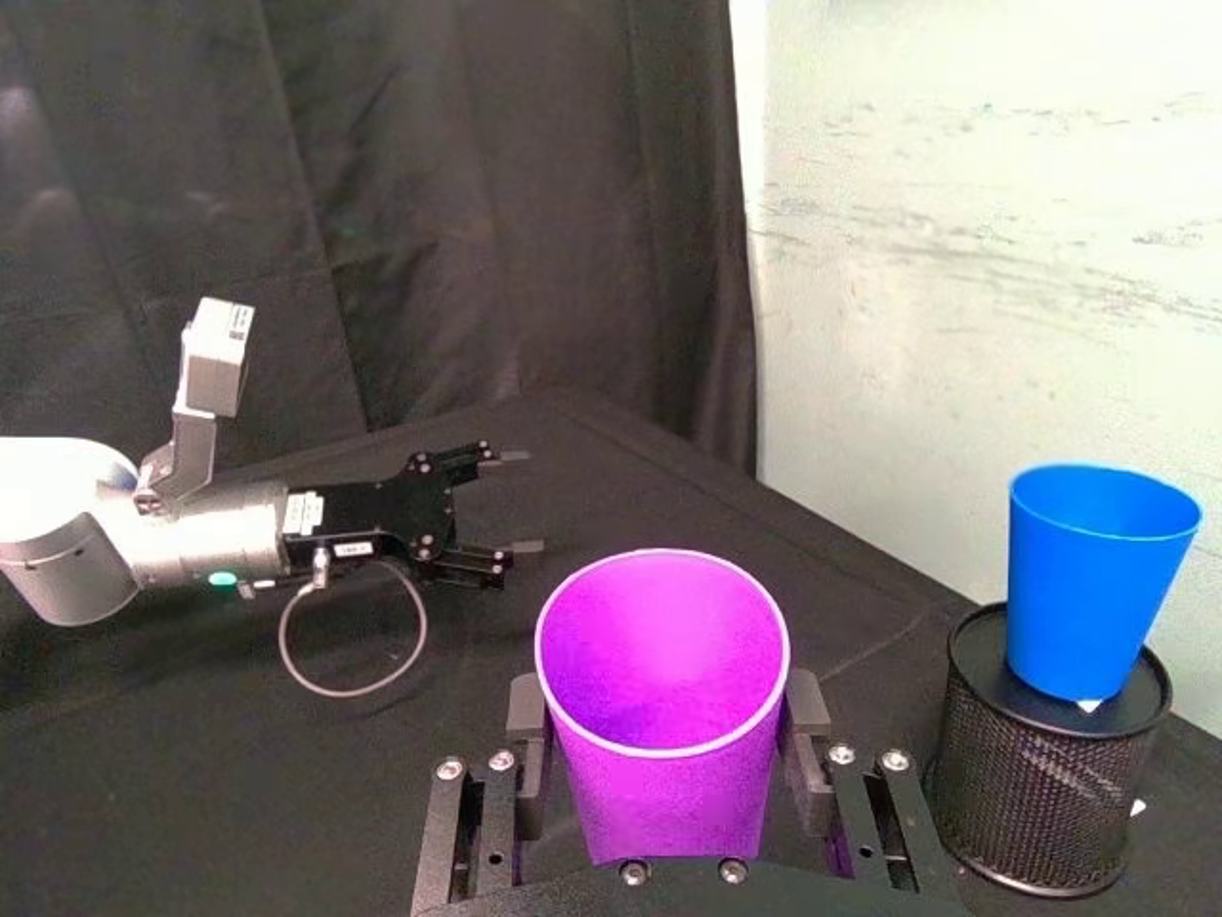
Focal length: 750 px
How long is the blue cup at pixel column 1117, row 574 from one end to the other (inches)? I make the blue cup at pixel column 1117, row 574 about 3.7 inches.
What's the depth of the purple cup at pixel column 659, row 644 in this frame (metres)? 0.174 metres, roughly.
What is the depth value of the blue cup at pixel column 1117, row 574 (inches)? Its depth is about 10.5 inches.
